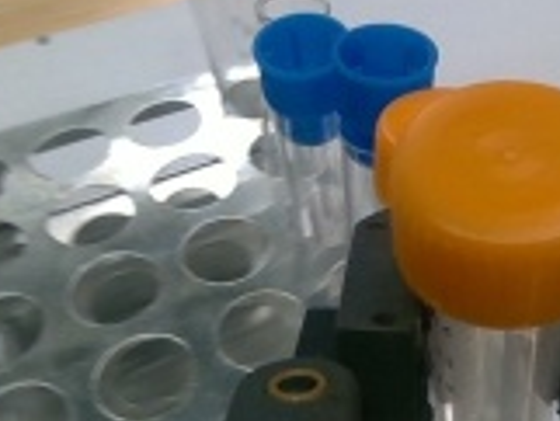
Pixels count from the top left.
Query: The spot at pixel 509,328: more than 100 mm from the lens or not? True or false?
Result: false
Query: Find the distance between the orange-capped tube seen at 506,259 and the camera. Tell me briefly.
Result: 72 mm from the camera.
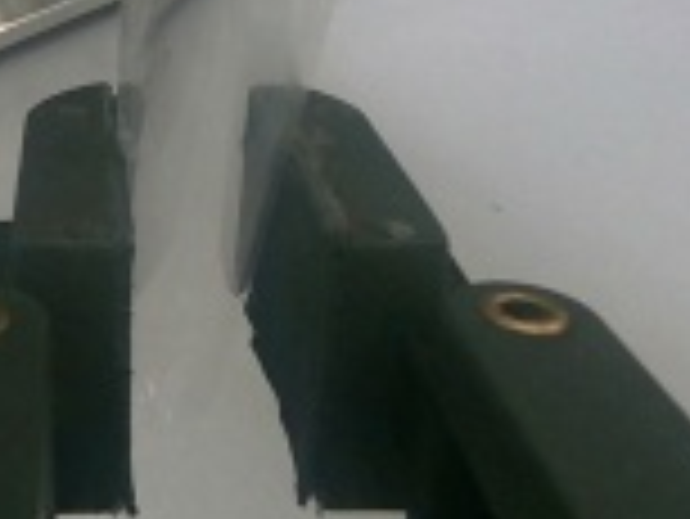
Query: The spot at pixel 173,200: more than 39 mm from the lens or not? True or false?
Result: true
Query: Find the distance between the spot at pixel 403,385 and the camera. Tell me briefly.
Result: 85 mm from the camera.
